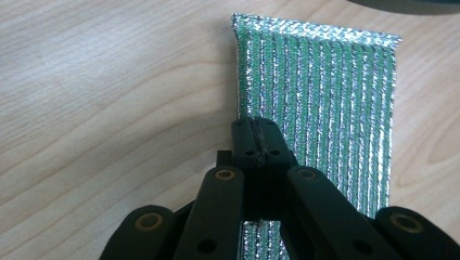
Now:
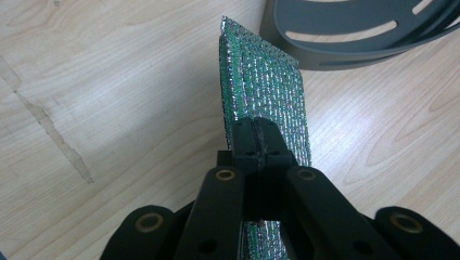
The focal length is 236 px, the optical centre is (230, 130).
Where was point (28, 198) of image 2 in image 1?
out of view
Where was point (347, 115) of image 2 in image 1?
[414, 86]
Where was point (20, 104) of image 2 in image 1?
out of view
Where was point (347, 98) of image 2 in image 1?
[417, 60]
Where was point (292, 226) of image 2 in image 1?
on the gripper
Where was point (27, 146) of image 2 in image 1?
out of view
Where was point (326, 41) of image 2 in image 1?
out of view
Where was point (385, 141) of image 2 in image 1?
[458, 128]
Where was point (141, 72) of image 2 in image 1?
out of view
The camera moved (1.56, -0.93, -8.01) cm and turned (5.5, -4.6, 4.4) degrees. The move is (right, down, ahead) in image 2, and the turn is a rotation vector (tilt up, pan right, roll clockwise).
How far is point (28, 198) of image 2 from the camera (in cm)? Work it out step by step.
Match in image 1: out of view, so can't triangulate
Depth by eye ≈ 18.2 cm
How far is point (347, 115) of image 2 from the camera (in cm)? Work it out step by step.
Match in image 1: (414, 86)
Lens distortion: small
Corrected for the turn = (414, 86) rotated by (-5.5, 4.6, -4.4) degrees = (440, 92)
Shift in x = 440 - 347 = 93 px
Pixels from centre = 440 - 230 = 210 px
Depth = (focal length × move right - pixels from centre × move ahead) / shift = (236 × 1.56 - 210 × (-8.01)) / 93 = (368.16 - (-1682.1)) / 93 = 2050.26 / 93 = 22.0 cm
